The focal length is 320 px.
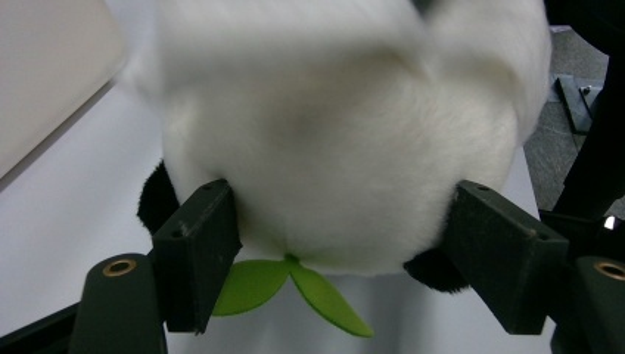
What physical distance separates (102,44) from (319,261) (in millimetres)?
266

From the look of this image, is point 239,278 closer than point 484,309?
Yes

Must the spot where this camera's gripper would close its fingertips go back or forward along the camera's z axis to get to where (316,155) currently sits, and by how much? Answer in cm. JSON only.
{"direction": "back", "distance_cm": 2.8}

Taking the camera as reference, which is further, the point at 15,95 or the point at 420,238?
the point at 15,95

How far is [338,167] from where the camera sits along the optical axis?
3.36 inches

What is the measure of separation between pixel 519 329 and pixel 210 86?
96 millimetres

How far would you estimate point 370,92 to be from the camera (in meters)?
0.083

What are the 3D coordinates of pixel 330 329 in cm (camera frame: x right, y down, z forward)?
(0.8, 7.1, 14.9)

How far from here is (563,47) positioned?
4.612 feet

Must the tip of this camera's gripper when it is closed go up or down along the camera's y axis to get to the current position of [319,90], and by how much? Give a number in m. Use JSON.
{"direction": "up", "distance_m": 0.030}

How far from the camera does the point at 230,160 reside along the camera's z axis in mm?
91

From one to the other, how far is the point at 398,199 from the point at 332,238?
0.070 feet

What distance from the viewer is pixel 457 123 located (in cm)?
8.8

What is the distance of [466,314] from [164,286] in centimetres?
13.9

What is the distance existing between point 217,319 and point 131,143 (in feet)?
0.483

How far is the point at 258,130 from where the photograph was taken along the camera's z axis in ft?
0.288

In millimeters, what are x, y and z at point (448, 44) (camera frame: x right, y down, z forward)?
(37, -36, 87)

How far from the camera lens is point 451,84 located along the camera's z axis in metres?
0.088

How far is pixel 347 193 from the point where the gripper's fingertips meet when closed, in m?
0.027

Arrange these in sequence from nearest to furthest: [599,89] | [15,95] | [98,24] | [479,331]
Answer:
1. [479,331]
2. [15,95]
3. [98,24]
4. [599,89]

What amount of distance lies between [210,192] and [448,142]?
0.066 metres

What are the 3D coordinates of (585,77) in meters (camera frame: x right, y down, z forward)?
(1.101, -0.402, 1.280)

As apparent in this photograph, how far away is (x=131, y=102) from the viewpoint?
25.7cm

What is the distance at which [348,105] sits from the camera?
83 millimetres

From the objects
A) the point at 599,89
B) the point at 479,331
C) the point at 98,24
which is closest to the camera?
the point at 479,331

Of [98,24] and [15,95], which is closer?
[15,95]

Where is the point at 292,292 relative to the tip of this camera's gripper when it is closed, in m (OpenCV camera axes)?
(-0.020, 0.051, 0.047)
